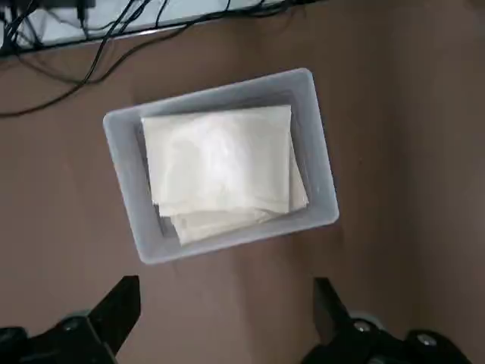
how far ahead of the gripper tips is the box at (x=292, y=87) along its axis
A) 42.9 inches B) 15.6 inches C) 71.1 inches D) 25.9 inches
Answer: B)
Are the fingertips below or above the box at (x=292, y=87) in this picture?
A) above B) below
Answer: B)
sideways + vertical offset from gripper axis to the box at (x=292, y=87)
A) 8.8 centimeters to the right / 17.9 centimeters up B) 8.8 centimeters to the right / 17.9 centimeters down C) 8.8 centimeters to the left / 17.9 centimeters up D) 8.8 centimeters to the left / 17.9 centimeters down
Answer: A)
